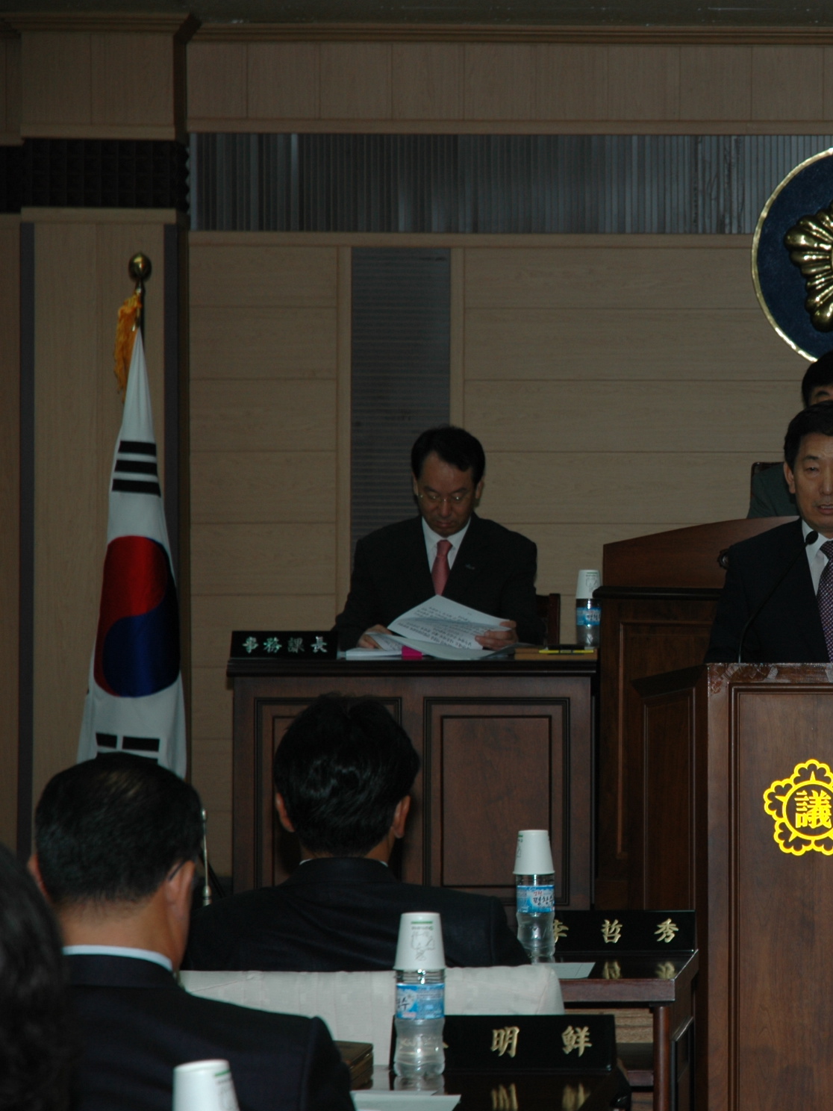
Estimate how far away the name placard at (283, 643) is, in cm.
1257.2
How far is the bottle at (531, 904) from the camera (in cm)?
812.0
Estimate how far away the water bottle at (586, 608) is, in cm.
1250.0
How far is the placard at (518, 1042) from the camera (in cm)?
641.4
